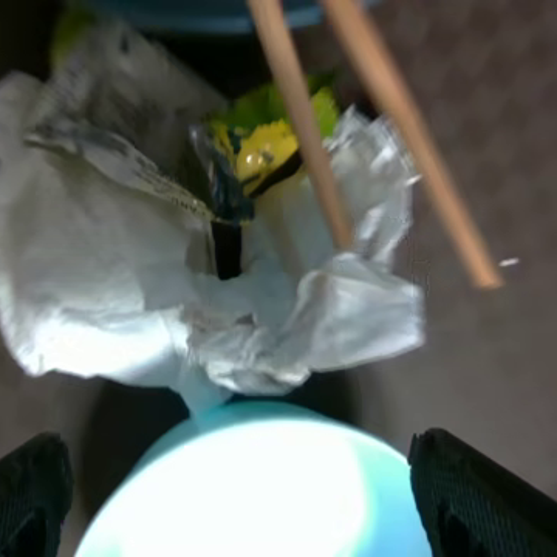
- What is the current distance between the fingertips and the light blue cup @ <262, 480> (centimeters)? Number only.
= 9.5
